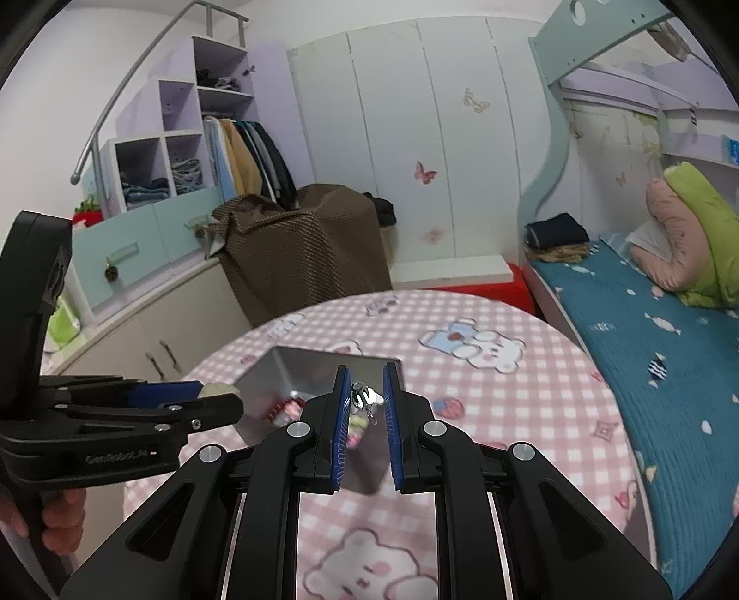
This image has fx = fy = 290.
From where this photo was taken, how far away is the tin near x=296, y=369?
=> Approximately 29.8 cm.
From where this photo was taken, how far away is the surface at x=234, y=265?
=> Approximately 105.4 cm.
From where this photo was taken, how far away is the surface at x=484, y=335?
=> Approximately 34.8 cm.
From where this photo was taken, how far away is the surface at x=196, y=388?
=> Approximately 17.4 cm.
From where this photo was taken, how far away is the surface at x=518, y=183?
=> Approximately 128.6 cm.
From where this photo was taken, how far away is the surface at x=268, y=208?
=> Approximately 125.6 cm.
